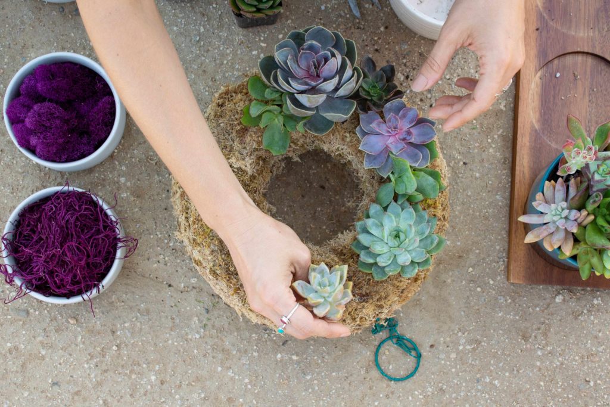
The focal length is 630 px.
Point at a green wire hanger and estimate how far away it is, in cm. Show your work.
Position in the image: (398, 342)
Opposite edges: (378, 318), (410, 377)
Apparent span = √((410 − 378)² + (377 − 318)²) = 67 px
Actual span ≈ 8.8 cm
Distance from the camera = focal length × actual span ÷ apparent span = 630 × 8.8 ÷ 67 = 82.7 cm
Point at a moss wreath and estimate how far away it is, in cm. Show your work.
Position in the image: (257, 186)
Opposite edges: (206, 118), (418, 286)
Apparent span = √((418 − 206)² + (286 − 118)²) = 270 px
Actual span ≈ 28.0 cm
Distance from the camera = focal length × actual span ÷ apparent span = 630 × 28.0 ÷ 270 = 65.3 cm
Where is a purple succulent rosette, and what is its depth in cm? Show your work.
Position in the image: (314, 75)
Opposite edges: (291, 31), (339, 122)
Apparent span = √((339 − 291)² + (122 − 31)²) = 103 px
Actual span ≈ 9.6 cm
Distance from the camera = focal length × actual span ÷ apparent span = 630 × 9.6 ÷ 103 = 58.7 cm
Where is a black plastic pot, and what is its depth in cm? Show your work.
Position in the image: (255, 21)
Opposite edges: (235, 21), (279, 17)
Apparent span = √((279 − 235)² + (21 − 17)²) = 44 px
Actual span ≈ 5.6 cm
Distance from the camera = focal length × actual span ÷ apparent span = 630 × 5.6 ÷ 44 = 80.2 cm
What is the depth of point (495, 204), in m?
0.834
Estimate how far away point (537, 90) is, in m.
0.775
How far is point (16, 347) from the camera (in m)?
0.832
